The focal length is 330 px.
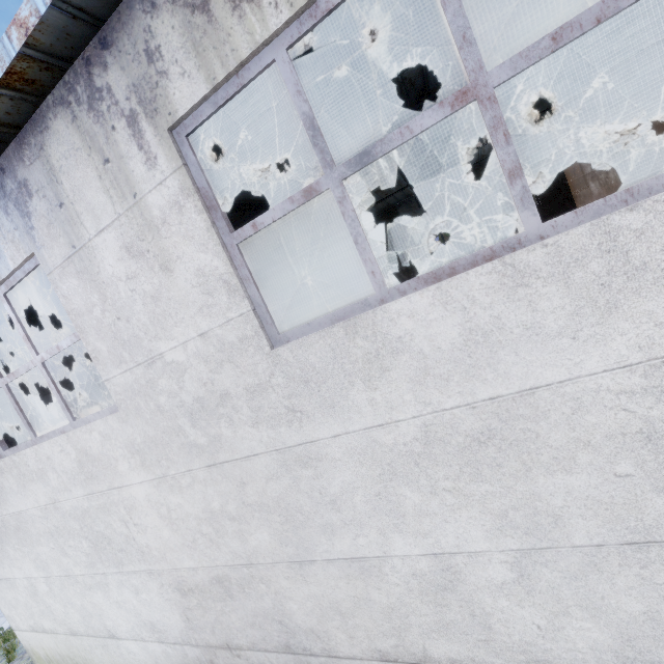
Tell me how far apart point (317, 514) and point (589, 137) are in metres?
14.8

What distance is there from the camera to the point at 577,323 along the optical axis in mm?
2186

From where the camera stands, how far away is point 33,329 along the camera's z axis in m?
9.39

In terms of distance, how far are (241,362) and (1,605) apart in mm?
9307

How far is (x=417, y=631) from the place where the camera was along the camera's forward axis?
11.0ft

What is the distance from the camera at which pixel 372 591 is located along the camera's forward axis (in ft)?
11.2

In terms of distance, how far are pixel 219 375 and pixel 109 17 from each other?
125 inches

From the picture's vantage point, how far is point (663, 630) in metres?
2.51

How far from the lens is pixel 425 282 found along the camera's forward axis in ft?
8.21

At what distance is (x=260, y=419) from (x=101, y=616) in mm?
5669

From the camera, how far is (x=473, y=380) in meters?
2.51

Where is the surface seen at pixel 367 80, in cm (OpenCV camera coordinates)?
(66, -465, 613)

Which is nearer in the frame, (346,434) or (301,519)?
(346,434)

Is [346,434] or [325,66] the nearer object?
[346,434]

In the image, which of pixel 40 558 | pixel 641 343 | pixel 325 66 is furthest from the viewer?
pixel 40 558

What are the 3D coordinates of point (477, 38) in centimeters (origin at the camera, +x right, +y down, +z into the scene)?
(296, -594, 673)

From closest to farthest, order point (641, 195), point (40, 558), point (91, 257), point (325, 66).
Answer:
point (641, 195)
point (91, 257)
point (325, 66)
point (40, 558)

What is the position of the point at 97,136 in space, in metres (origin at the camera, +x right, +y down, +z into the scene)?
(-2.20, -1.83, 3.11)

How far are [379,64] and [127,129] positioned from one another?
478 centimetres

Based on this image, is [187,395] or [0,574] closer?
[187,395]

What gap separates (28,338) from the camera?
4441mm

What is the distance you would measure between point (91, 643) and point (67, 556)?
2072mm

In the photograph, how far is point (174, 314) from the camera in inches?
132
